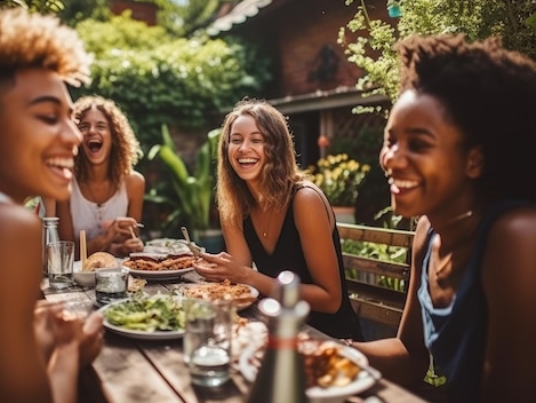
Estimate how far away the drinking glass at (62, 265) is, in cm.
292.8
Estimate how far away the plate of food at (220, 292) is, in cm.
244.3
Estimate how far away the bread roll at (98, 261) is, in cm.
297.9
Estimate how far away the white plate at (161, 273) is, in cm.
299.7
